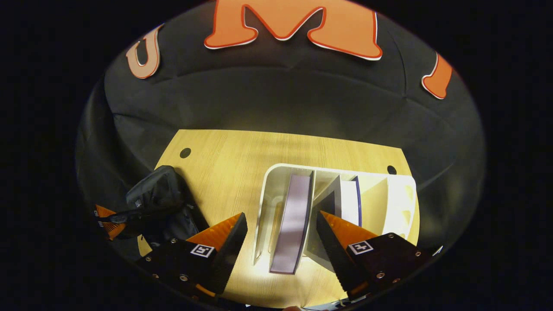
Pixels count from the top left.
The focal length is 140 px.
Q1. Length of the straight line joining the spot at pixel (257, 211) and the spot at pixel (303, 164), in mm? Answer in JSON.
A1. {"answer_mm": 214}

Q2. checking depth order, the spot at pixel (291, 157) or the spot at pixel (257, 211) nearer the camera? Answer in JSON.
A2. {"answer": "spot at pixel (257, 211)"}

Q3. Need depth of the spot at pixel (193, 249) from the camera. [mm] Answer in JSON.
A3. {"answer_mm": 61}

Q4. Between the spot at pixel (193, 249) and the spot at pixel (291, 157), how far is it, in mm? Answer in JSON.
A4. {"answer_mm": 409}

Q5. Not the pixel distance, the real one: how far is the spot at pixel (181, 146) from the spot at pixel (291, 69), in mm? Answer in JSON.
A5. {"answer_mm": 550}

